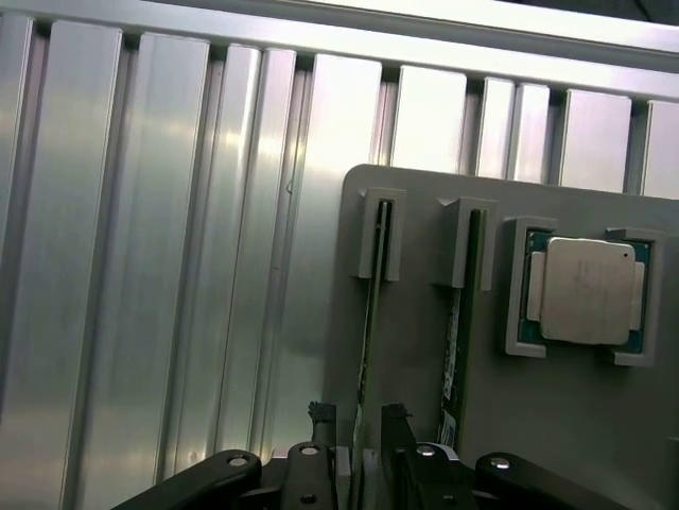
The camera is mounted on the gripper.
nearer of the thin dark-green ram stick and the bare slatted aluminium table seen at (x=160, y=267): thin dark-green ram stick
